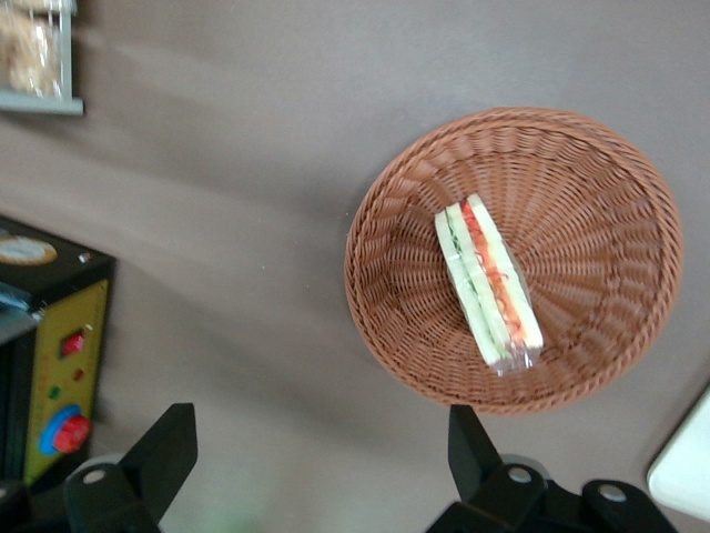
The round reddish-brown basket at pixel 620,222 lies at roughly 0.396 metres from the camera.
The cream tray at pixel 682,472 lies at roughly 0.484 metres from the camera.
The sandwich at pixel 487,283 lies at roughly 0.359 metres from the camera.
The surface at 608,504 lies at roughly 0.091 metres from the camera.
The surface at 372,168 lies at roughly 0.430 metres from the camera.
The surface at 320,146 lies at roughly 0.430 metres from the camera.
